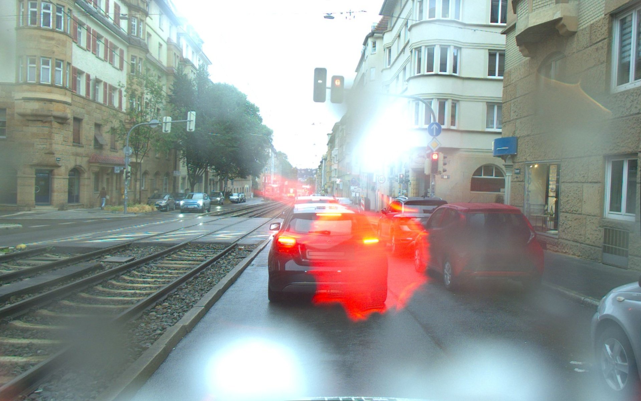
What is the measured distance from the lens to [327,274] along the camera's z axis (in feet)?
24.6

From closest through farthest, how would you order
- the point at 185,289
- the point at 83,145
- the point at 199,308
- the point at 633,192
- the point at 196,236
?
the point at 199,308
the point at 185,289
the point at 633,192
the point at 196,236
the point at 83,145

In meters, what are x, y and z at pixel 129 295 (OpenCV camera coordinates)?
(-3.22, 1.53, 8.86)

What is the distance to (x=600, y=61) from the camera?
13.0 meters

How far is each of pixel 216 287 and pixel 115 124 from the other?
129ft

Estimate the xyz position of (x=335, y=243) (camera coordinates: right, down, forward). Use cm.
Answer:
(13, 61, 756)

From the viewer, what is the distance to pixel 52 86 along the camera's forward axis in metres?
33.5

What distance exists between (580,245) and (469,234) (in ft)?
20.5

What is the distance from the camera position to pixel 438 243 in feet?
33.3

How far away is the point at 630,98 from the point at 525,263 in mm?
5357

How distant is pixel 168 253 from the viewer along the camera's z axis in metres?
14.3

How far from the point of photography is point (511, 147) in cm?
1816

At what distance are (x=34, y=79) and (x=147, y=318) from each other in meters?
31.6

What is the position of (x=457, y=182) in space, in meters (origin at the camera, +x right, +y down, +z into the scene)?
(8.45, -0.92, 34.49)

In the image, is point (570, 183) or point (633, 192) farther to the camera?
point (570, 183)

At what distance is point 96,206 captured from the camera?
41.3 meters

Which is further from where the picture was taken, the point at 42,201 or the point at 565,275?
the point at 42,201

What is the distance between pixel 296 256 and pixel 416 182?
28579 mm

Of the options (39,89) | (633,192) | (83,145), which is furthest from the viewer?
(83,145)

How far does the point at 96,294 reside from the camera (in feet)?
29.2

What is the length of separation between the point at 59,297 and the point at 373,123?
50.4m

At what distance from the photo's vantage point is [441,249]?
966 cm

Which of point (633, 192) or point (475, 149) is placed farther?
point (475, 149)
